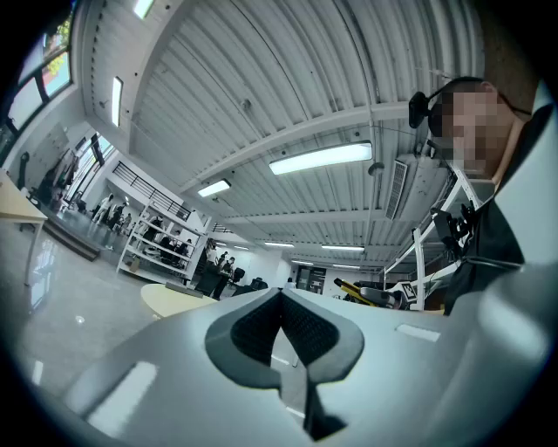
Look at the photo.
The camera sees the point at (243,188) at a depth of 2.89 metres.
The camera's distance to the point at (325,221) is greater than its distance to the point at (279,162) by 1.37 metres.
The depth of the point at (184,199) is 3.69 metres.
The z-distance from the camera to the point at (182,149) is 2.08 metres.
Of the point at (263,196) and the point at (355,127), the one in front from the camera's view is the point at (355,127).
